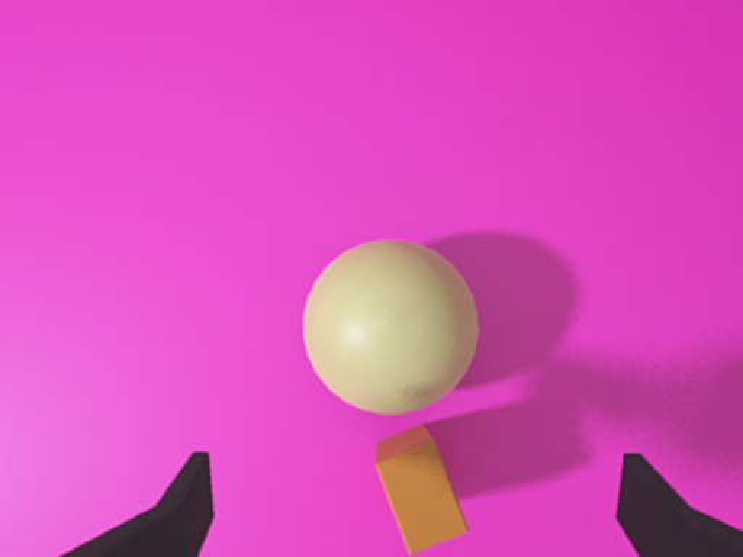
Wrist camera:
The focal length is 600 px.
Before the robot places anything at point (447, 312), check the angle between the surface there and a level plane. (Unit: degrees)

36

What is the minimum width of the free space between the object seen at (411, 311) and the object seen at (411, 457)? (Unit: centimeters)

0.9

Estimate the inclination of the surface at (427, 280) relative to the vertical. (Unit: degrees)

55

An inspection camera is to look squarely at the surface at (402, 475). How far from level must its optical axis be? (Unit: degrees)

90

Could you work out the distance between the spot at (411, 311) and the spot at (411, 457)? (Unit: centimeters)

4.9

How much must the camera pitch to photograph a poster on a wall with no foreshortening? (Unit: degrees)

82

